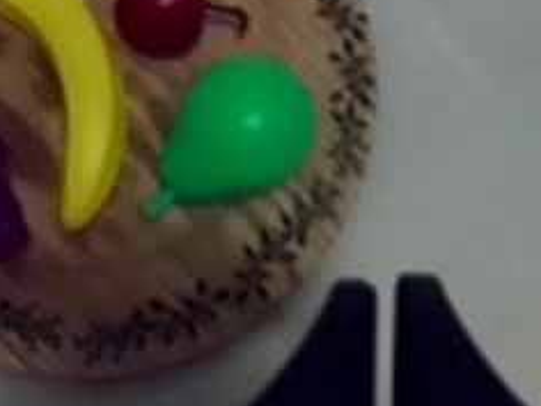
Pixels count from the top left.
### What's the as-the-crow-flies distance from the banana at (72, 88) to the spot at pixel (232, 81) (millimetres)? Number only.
75

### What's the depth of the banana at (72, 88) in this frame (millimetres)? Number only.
400

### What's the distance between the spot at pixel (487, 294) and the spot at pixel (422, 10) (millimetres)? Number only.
162

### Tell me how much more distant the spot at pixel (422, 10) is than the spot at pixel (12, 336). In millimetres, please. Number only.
91

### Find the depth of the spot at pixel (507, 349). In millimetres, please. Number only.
445

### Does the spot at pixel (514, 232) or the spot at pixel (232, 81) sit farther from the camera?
spot at pixel (514, 232)

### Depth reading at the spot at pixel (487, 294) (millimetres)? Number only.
450

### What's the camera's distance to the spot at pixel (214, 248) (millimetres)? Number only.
422

